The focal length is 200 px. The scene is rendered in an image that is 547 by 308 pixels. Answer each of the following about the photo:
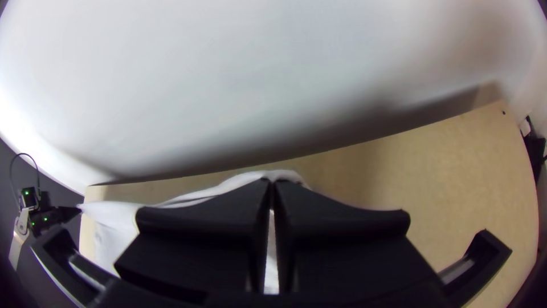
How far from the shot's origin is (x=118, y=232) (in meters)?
0.25

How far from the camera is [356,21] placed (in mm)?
124

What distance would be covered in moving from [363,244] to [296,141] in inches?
8.61

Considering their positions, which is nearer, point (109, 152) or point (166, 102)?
point (166, 102)

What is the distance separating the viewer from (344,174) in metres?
0.19

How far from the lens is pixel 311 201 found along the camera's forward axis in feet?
0.21

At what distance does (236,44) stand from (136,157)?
0.27 m

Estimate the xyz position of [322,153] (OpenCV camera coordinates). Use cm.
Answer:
(5.5, 2.5, 21.0)

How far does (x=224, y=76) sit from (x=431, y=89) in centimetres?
24.3

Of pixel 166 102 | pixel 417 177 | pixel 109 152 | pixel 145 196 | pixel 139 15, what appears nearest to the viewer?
pixel 139 15

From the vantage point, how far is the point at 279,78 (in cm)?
17.2

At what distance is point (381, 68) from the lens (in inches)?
6.37

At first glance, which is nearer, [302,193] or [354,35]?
[302,193]

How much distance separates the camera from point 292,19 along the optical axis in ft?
0.41

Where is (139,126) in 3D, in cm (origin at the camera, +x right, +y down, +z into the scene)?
(-17.0, -0.5, 21.0)

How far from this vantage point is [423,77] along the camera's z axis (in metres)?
0.17

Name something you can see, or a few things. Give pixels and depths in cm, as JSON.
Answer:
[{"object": "t-shirt", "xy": [114, 219], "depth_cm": 25.5}]

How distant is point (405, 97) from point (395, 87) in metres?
0.03
